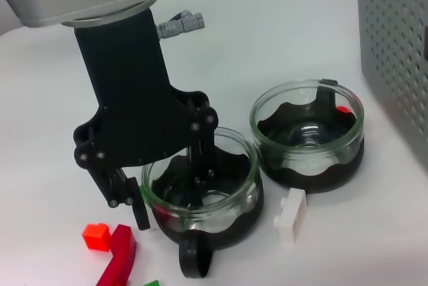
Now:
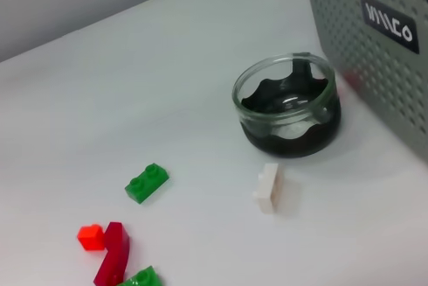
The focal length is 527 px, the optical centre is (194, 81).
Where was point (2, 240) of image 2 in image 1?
[3, 222]
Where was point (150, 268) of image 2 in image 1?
[156, 282]
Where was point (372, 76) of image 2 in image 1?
[420, 113]
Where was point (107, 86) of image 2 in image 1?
hidden
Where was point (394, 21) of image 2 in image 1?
out of view
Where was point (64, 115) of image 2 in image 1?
[80, 97]
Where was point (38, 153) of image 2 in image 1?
[50, 133]
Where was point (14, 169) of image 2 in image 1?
[23, 146]
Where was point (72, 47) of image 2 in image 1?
hidden
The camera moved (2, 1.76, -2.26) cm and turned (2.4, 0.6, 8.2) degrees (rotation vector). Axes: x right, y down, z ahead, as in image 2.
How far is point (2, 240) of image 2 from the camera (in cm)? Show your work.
In image 1: (3, 222)
Lens distortion: small
Corrected for the turn = (3, 222) rotated by (-2.4, -0.6, -8.2) degrees = (18, 273)
Parallax in y = 273 - 240 = 33 px
Pixels from centre = 273 - 81 = 192 px
Depth = (focal length · move down - pixels from centre · move ahead) / parallax = (527 · 1.76 - 192 · (-2.26)) / 33 = (927.52 - (-433.92)) / 33 = 1361.44 / 33 = 41.3 cm
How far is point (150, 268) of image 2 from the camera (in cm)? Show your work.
In image 1: (156, 282)
Lens distortion: small
Corrected for the turn = (156, 282) rotated by (-2.4, -0.6, -8.2) degrees = (181, 312)
Parallax in y = 312 - 268 = 44 px
Pixels from centre = 312 - 81 = 231 px
Depth = (focal length · move down - pixels from centre · move ahead) / parallax = (527 · 1.76 - 231 · (-2.26)) / 44 = (927.52 - (-522.06)) / 44 = 1449.58 / 44 = 32.9 cm
